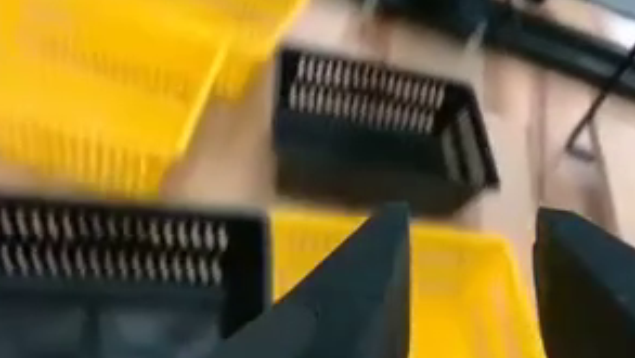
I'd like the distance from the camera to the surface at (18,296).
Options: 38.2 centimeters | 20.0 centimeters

38.2 centimeters

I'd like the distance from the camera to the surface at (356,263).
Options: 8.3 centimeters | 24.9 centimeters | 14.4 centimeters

8.3 centimeters

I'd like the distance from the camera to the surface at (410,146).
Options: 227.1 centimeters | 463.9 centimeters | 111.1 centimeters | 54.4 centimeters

54.4 centimeters

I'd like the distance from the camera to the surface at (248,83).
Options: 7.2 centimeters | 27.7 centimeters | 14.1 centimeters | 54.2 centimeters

54.2 centimeters

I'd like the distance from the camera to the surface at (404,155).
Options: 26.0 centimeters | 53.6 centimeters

53.6 centimeters

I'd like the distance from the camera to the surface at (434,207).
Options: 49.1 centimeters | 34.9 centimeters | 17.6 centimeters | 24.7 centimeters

49.1 centimeters

